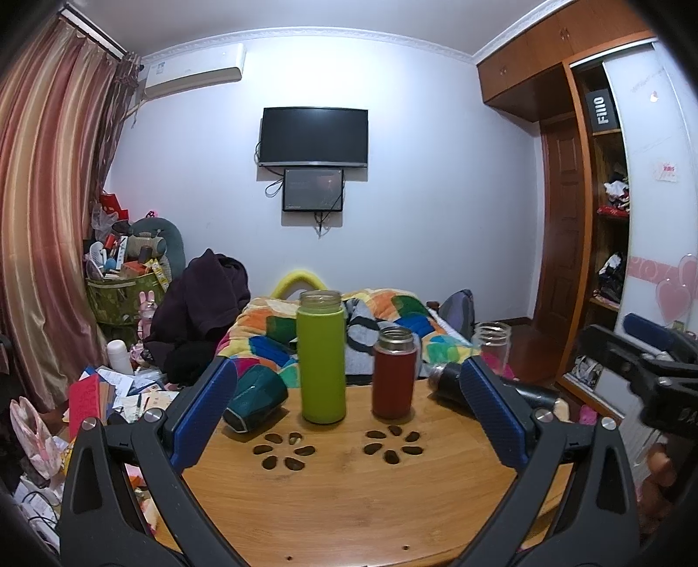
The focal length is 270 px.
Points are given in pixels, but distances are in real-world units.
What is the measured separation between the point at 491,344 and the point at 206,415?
1.331 feet

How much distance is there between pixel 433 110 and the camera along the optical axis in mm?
1730

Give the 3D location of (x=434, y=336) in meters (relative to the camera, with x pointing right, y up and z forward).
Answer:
(0.280, -0.182, 0.848)

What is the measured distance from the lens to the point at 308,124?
5.194 feet

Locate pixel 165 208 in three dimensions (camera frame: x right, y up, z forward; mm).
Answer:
(-1357, 545, 1589)

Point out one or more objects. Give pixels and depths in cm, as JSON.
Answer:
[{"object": "red flask", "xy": [394, 373], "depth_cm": 33.2}, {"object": "round wooden table", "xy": [349, 502], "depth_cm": 19.9}, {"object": "dark teal cup", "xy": [255, 397], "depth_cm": 30.6}, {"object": "green bottle", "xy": [322, 358], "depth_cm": 32.1}]

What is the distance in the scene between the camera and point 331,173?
1.679 metres

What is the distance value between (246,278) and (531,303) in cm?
251.7

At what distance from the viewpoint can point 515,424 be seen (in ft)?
0.210

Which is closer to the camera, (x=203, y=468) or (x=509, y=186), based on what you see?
(x=203, y=468)

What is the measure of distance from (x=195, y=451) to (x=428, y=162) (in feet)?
6.876

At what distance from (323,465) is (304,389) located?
0.109 metres

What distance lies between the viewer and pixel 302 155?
5.348 feet

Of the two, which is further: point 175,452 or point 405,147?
point 405,147

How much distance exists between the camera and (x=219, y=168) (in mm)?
1606

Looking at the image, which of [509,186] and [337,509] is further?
[509,186]

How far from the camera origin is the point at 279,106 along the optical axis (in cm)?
157.3

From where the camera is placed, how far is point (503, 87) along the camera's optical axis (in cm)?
145.0
